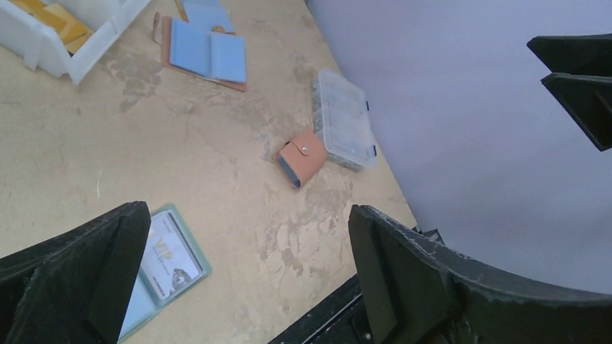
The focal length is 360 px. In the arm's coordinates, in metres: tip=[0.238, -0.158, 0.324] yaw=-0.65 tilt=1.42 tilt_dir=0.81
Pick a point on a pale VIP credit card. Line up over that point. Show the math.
Pale VIP credit card: pixel (169, 266)
Where the gripper would land: (82, 303)
Error right in the image ≈ 0.083 m
Error up in the image ≈ 0.047 m
Image right, in the arm's axes = (cos(yaw), sin(yaw)) = (cos(-0.65), sin(-0.65)) = (0.796, -0.605)
Image up, in the arm's axes = (-sin(yaw), cos(yaw)) = (0.605, 0.796)
Move = error right * image right + error up * image up = 0.083 * (0.796, -0.605) + 0.047 * (0.605, 0.796) = (0.095, -0.013) m
New position = tip + move = (0.238, -0.158) + (0.095, -0.013) = (0.333, -0.171) m
Distance to move = sqrt(0.095^2 + (-0.013)^2) = 0.096 m
Lined up to begin with (within 0.02 m)? 0.096 >= 0.02, so no
